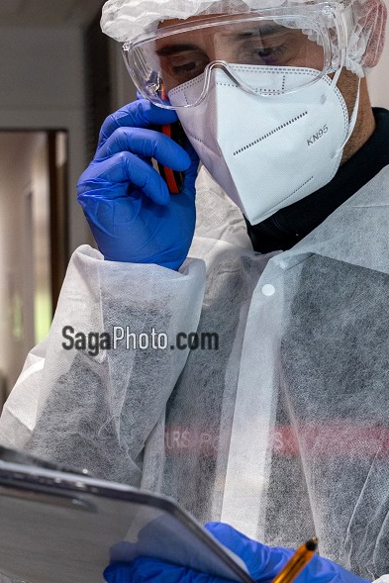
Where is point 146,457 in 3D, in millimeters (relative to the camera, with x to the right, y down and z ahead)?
(-50, 176, 1125)

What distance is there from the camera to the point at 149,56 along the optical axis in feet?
3.70

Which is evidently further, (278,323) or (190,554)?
(278,323)

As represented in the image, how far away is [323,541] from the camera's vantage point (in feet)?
3.15

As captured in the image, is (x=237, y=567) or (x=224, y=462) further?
(x=224, y=462)

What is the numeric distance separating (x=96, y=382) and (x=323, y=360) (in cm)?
23

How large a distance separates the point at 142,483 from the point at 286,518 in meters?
0.19

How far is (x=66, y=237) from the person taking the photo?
155 inches

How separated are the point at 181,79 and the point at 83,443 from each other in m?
0.39

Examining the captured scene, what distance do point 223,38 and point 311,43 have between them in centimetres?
9

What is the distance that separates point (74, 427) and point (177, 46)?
0.40 m

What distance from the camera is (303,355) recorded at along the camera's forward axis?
3.39ft

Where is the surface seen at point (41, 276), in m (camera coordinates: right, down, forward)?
(-0.63, -0.06, 4.35)

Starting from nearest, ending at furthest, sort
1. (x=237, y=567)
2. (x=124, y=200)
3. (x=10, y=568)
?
(x=237, y=567)
(x=10, y=568)
(x=124, y=200)

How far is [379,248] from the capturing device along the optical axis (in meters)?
1.02

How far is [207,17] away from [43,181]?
10.9 feet

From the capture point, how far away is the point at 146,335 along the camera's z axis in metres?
1.06

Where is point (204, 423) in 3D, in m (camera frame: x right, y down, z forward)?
(0.01, 0.14, 1.10)

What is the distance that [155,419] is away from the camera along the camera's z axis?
1.11m

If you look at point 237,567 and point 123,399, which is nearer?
point 237,567

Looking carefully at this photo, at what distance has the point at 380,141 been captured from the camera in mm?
1106

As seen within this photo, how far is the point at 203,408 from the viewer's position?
1.10m

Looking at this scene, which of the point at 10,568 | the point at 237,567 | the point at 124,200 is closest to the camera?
the point at 237,567
